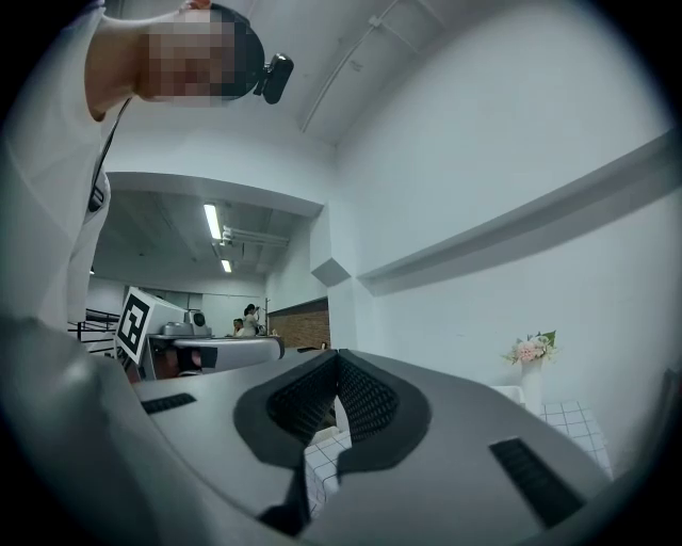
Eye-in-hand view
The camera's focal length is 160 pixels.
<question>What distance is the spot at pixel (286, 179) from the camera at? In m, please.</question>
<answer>1.32 m, roughly.</answer>
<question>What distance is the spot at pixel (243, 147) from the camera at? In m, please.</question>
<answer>1.19 m, roughly.</answer>
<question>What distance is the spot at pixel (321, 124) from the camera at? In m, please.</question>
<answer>1.59 m, roughly.</answer>
